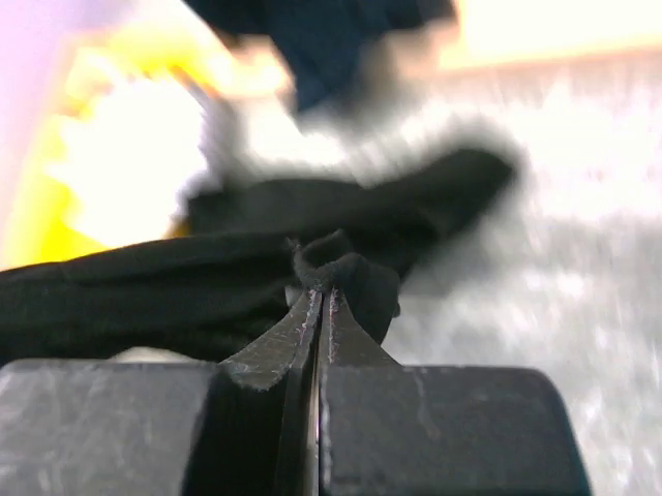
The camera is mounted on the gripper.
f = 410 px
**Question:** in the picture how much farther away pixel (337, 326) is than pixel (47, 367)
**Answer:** ~6.8 cm

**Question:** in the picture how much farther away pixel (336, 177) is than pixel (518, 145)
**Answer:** ~7.4 cm

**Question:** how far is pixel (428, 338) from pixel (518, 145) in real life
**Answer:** ~19.2 cm

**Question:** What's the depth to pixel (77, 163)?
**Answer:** ~49.2 cm

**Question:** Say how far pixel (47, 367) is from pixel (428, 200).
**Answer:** ~34.0 cm

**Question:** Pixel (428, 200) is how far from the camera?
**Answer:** ~35.5 cm

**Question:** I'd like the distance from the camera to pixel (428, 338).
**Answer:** ~36.7 cm

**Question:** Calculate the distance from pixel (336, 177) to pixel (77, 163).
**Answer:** ~32.3 cm

